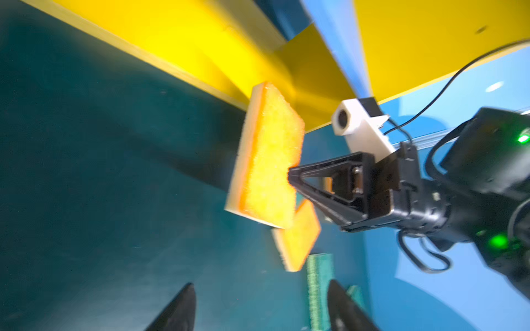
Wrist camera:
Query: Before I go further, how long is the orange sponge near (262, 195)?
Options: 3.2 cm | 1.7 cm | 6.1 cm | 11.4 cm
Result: 11.4 cm
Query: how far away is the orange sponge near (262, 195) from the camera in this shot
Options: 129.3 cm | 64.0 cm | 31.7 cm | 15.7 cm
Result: 15.7 cm
